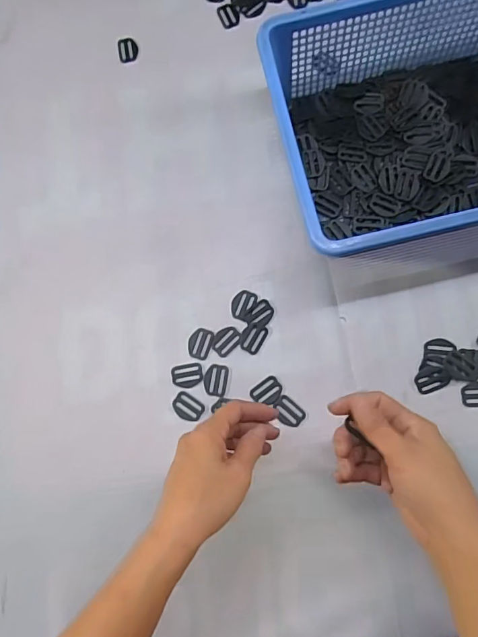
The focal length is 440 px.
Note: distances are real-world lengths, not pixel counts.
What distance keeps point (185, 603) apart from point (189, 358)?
9.07 inches

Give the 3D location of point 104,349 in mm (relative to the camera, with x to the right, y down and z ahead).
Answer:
(-146, 34, 478)

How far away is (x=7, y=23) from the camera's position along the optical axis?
535 mm

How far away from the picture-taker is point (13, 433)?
1.527ft

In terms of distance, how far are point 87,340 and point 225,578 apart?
0.912ft

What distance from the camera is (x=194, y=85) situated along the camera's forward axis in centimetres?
52.1

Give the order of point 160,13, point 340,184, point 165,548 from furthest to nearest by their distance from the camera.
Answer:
point 160,13, point 340,184, point 165,548

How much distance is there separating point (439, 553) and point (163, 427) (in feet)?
0.88

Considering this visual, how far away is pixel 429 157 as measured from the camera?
469 millimetres

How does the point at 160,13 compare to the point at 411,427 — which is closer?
the point at 411,427

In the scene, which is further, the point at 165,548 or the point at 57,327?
the point at 57,327

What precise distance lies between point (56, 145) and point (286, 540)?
0.50 meters

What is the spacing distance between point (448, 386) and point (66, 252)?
0.43 m

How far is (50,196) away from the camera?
19.83 inches

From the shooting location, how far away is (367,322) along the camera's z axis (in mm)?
460

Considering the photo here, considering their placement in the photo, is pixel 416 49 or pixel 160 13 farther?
pixel 160 13

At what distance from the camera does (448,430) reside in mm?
440

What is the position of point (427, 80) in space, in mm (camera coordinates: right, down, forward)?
(206, -261, 484)

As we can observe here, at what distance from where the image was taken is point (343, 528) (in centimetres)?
42.5

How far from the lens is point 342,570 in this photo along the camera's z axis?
418 mm

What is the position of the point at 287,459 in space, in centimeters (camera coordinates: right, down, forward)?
(4.8, 14.1, 44.3)

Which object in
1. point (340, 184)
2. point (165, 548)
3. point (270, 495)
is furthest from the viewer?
point (340, 184)

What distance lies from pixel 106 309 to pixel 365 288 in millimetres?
282
